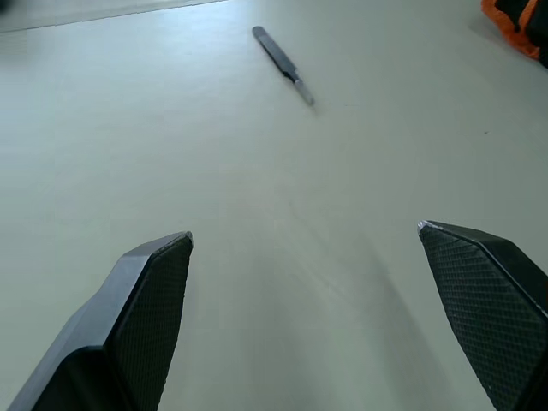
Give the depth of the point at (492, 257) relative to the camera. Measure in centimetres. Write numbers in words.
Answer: Seven centimetres.
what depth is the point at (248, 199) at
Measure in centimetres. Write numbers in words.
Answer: Sixteen centimetres.
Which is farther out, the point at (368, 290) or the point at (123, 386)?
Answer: The point at (368, 290).
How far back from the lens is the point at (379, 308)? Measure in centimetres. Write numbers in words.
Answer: Thirteen centimetres.
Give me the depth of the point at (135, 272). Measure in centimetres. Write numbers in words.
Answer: Seven centimetres.
